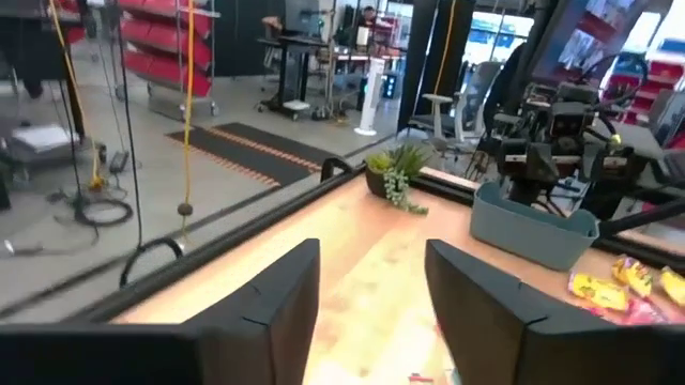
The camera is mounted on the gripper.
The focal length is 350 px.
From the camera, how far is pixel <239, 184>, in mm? 2627 mm
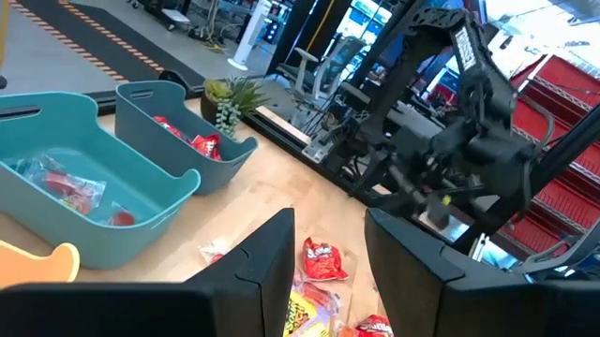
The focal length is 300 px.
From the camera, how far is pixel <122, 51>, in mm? 2760 mm
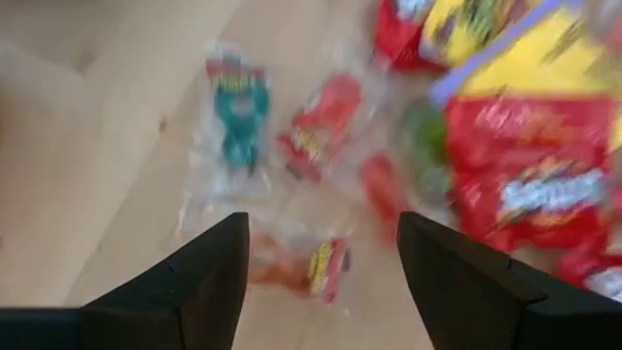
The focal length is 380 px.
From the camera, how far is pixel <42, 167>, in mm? 160 mm
